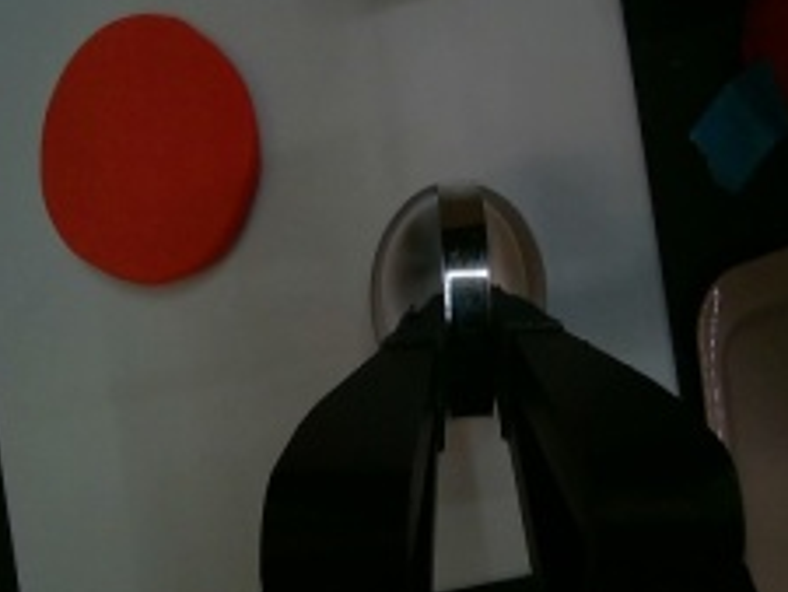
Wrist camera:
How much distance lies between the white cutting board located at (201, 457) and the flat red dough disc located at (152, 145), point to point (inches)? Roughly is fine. 4 inches.
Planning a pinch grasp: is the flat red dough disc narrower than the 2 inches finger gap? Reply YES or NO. NO.
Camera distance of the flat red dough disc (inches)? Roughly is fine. 8 inches.
